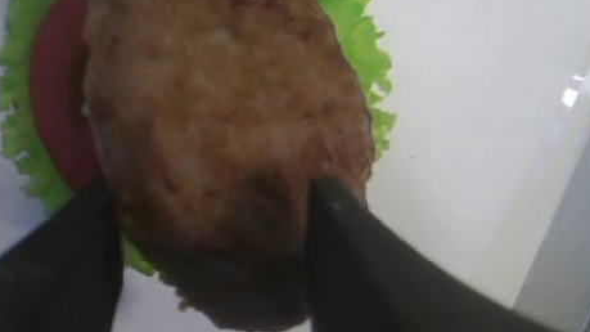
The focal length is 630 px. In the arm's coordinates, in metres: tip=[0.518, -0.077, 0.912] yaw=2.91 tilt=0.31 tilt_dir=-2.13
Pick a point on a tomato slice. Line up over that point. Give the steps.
Tomato slice: pixel (59, 86)
Where the gripper would land: (216, 226)
Error right in the image ≈ -0.035 m
Error up in the image ≈ 0.024 m
Image right, in the arm's axes = (cos(yaw), sin(yaw)) = (cos(2.91), sin(2.91)) = (-0.973, 0.230)
Image up, in the arm's axes = (-sin(yaw), cos(yaw)) = (-0.230, -0.973)
Move = error right × image right + error up × image up = -0.035 × (-0.973, 0.230) + 0.024 × (-0.230, -0.973) = (0.029, -0.031) m
Target = tip + move = (0.518, -0.077) + (0.029, -0.031) = (0.547, -0.108) m
Distance to move = √(0.029² + (-0.031)²) = 0.042 m
Lined up before moving (within 0.02 m)? 0.042 ≥ 0.02, so no
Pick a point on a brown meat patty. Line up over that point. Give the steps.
Brown meat patty: pixel (221, 111)
Where the gripper would land: (216, 226)
Error right in the image ≈ 0.001 m
Error up in the image ≈ 0.023 m
Image right, in the arm's axes = (cos(yaw), sin(yaw)) = (cos(2.91), sin(2.91)) = (-0.973, 0.230)
Image up, in the arm's axes = (-sin(yaw), cos(yaw)) = (-0.230, -0.973)
Move = error right × image right + error up × image up = 0.001 × (-0.973, 0.230) + 0.023 × (-0.230, -0.973) = (-0.006, -0.022) m
Target = tip + move = (0.518, -0.077) + (-0.006, -0.022) = (0.512, -0.099) m
Distance to move = √((-0.006)² + (-0.022)²) = 0.023 m
Lined up before moving (within 0.02 m)? 0.023 ≥ 0.02, so no
